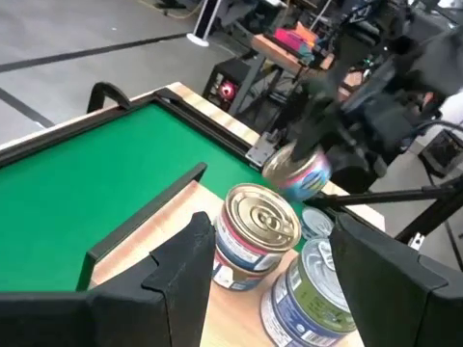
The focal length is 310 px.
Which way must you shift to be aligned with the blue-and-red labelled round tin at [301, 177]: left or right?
right
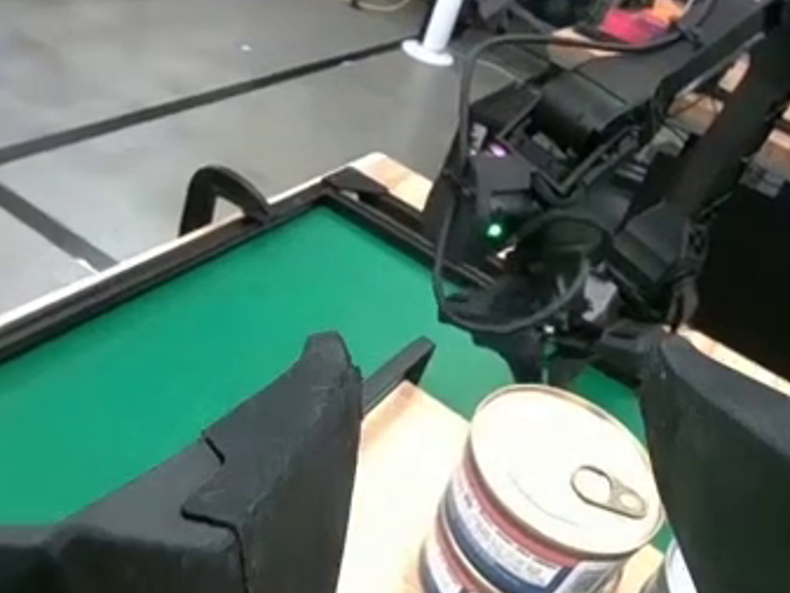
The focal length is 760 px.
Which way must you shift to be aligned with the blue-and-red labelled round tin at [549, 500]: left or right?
right
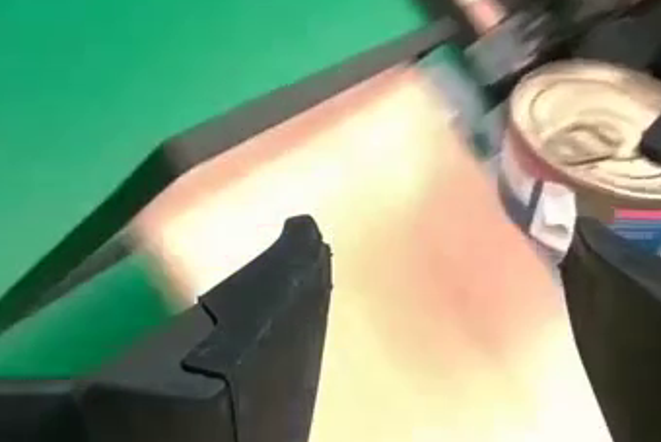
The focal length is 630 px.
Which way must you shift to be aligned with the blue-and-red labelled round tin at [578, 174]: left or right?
right
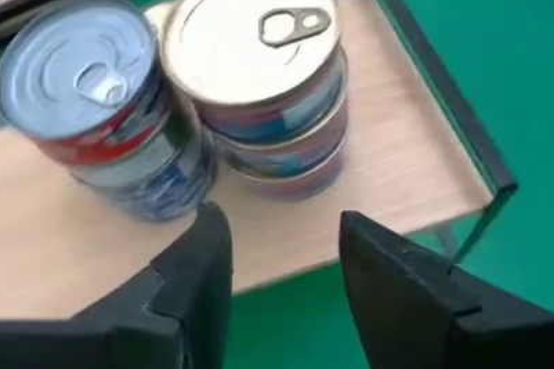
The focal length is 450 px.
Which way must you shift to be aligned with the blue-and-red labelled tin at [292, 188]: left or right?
right
